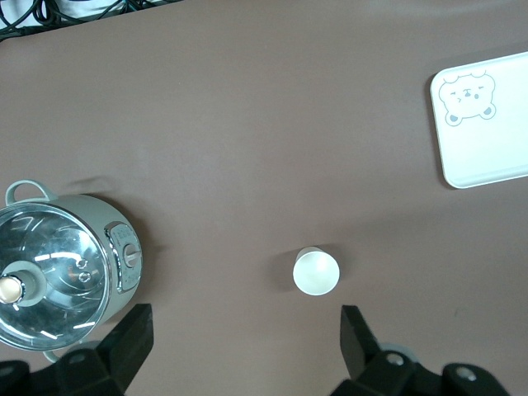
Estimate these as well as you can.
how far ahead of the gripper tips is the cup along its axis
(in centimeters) 36.8 cm
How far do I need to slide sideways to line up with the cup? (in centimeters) Right: 9.3 cm
